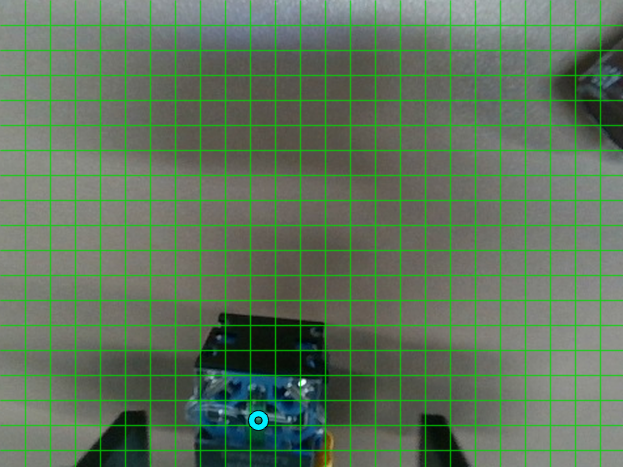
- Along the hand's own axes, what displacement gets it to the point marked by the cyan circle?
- Left: 0.6 centimeters, up: 1.6 centimeters and back: 2.7 centimeters
